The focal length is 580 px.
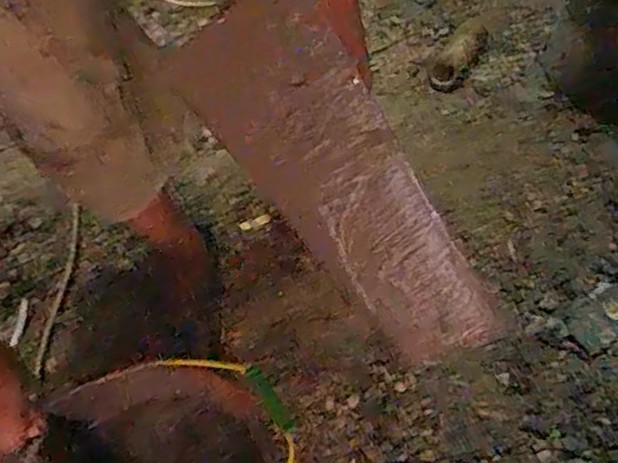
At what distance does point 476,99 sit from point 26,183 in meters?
0.82

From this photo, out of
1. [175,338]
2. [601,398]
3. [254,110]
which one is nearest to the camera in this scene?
[601,398]

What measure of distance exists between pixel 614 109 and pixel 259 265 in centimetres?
69.2

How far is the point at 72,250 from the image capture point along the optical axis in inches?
38.19

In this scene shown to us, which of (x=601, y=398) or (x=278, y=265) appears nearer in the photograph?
(x=601, y=398)

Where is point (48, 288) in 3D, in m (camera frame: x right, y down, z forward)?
(-0.407, 0.088, 0.940)

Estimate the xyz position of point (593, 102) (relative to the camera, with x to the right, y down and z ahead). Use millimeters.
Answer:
(530, -241, 1049)

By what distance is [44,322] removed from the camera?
91.3cm

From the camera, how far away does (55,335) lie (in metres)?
0.90

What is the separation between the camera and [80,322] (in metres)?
0.92

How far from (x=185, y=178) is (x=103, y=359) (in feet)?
1.07

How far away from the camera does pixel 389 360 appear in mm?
840

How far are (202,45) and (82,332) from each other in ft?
1.65

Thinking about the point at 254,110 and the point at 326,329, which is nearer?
the point at 326,329

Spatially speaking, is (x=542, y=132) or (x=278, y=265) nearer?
(x=278, y=265)

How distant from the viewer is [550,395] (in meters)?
0.81

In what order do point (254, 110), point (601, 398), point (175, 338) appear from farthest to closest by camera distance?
1. point (254, 110)
2. point (175, 338)
3. point (601, 398)

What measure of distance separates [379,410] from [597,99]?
68.0 cm

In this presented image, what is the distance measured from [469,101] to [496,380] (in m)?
0.53

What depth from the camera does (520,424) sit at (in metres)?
0.79

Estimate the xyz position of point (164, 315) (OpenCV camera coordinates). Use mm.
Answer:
(-225, 131, 933)

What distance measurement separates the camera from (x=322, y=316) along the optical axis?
2.913 feet

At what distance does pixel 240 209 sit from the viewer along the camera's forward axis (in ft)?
3.30
